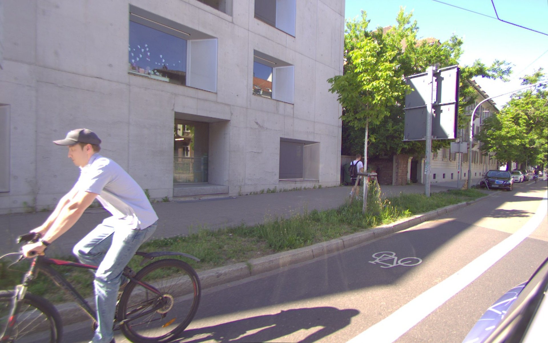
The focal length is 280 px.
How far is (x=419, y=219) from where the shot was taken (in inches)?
321

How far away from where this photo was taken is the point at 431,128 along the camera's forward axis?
1291 cm

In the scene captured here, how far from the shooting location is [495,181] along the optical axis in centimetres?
2113

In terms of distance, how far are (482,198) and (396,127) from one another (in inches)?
227

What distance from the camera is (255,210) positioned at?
8619 millimetres

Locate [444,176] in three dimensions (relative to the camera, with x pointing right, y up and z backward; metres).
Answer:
(16.54, -0.72, -26.95)

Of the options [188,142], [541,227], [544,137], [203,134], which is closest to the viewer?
[541,227]

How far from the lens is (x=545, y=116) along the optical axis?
1212 inches

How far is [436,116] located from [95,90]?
45.5 ft

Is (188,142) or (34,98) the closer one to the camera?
(34,98)

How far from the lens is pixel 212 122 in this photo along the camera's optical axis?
12.6 meters

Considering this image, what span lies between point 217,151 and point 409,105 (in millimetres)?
9847

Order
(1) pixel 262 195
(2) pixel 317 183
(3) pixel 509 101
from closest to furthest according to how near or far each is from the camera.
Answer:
(1) pixel 262 195, (2) pixel 317 183, (3) pixel 509 101

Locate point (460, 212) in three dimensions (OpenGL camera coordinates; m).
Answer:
(6.68, -1.49, -9.98)

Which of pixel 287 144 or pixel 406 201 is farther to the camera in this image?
pixel 287 144

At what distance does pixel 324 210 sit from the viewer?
8.71 m

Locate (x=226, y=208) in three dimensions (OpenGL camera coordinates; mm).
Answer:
(-1387, -1201, -8878)

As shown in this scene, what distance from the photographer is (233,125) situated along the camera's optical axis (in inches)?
465

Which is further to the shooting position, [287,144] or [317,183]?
[317,183]

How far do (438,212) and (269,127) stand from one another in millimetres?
7559

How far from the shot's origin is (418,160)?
923 inches

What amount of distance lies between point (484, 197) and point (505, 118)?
1607 centimetres

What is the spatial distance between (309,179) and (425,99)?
6.84m
